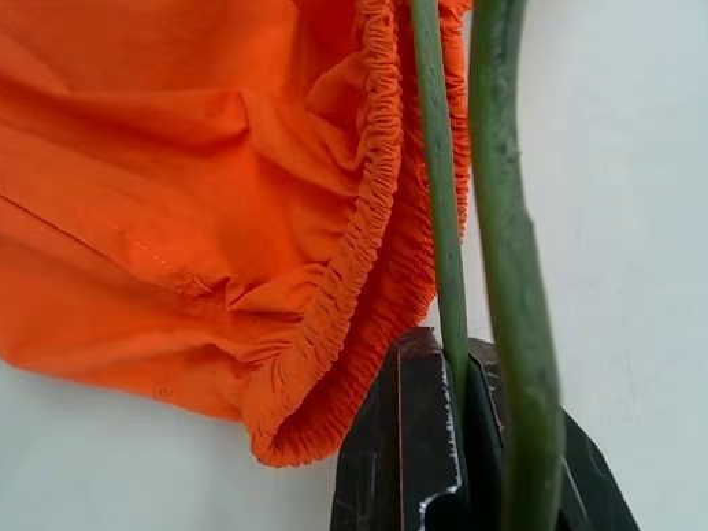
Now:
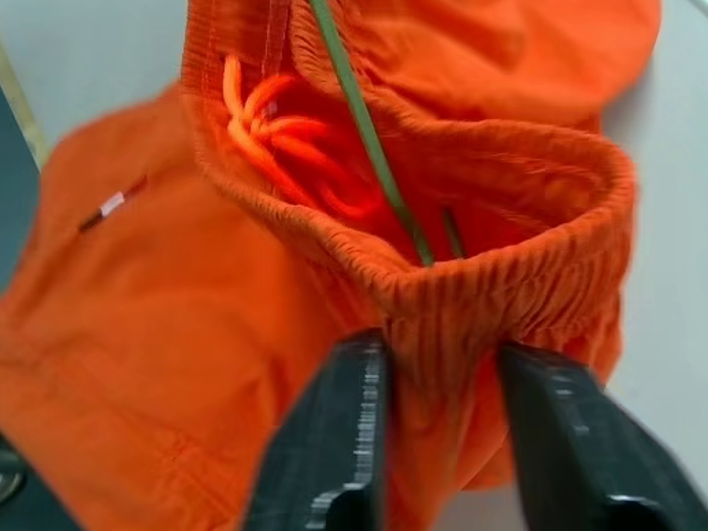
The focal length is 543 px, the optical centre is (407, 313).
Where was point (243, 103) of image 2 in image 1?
out of view
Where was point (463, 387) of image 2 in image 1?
moved
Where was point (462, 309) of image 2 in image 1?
moved
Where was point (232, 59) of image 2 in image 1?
out of view
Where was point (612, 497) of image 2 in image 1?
on the gripper
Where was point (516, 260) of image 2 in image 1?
moved
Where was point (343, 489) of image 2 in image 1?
on the gripper
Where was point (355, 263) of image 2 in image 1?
moved
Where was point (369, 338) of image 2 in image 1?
on the gripper
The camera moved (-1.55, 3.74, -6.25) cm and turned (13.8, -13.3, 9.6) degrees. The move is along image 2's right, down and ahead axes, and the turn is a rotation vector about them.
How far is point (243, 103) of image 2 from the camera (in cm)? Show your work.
Same point in image 1: out of view, so can't triangulate
Depth ≈ 13.1 cm
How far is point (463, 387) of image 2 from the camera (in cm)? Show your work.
Same point in image 1: it moved, so can't triangulate
Depth ≈ 9.7 cm
